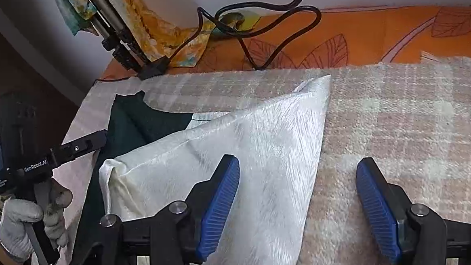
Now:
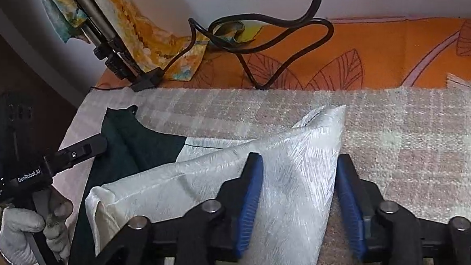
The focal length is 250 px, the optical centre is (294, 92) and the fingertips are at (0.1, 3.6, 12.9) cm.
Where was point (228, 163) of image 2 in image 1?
[225, 124]
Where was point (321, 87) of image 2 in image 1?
[312, 65]
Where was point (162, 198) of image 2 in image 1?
[172, 164]
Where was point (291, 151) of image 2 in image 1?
[284, 111]
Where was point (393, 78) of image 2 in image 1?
[374, 57]
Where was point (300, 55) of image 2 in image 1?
[293, 38]
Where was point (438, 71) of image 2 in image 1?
[414, 50]
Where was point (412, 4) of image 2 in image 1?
out of view
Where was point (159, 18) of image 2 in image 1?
[164, 12]
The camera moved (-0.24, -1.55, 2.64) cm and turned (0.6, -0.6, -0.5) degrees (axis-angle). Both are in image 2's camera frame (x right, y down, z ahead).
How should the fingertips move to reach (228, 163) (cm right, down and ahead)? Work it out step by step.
Same point in image 1: (225, 124)
Lens distortion: small
With the camera's turn undone = (225, 124) rotated by (-0.6, 0.6, 0.5) degrees = (227, 126)
Shift in y = 126 − 163 = -37 px
Pixels from centre = 126 − 92 = 34 px
Depth = (focal length × move down − pixels from centre × move ahead) ÷ shift = (250 × (-1.55) − 34 × 2.64) ÷ (-37) = (-387.5 − 89.76) ÷ (-37) = -477.26 ÷ (-37) = 12.9 cm
Right of the camera ≈ -3.6 cm
Down from the camera ≈ 3.9 cm
From the fingertips = (right, down, depth) − fingertips = (-3.6, 3.9, 12.9) − (0.1, 3.6, 12.9) = (-3.7, 0.3, 0.0) cm
Would the fingertips close on that exact spot? maybe
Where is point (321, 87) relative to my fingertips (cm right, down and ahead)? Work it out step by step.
Same point in image 1: (312, 65)
Lens distortion: small
With the camera's turn undone = (312, 65) rotated by (-0.6, 0.6, 0.5) degrees = (315, 68)
Shift in y = 68 − 87 = -19 px
Pixels from centre = 68 − 92 = -24 px
Depth = (focal length × move down − pixels from centre × move ahead) ÷ shift = (250 × (-1.55) − (-24) × 2.64) ÷ (-19) = (-387.5 − (-63.36)) ÷ (-19) = -324.14 ÷ (-19) = 17.1 cm
Right of the camera = (x − centre x) × depth ÷ focal length = (321 − 294) × 17.1 ÷ 250 = 1.8 cm
Down from the camera = (y − centre y) × depth ÷ focal length = (87 − 92) × 17.1 ÷ 250 = -0.3 cm
From the fingertips = (right, down, depth) − fingertips = (1.8, -0.3, 17.1) − (0.1, 3.6, 12.9) = (1.7, -3.9, 4.2) cm
Would the fingertips close on that exact spot? no
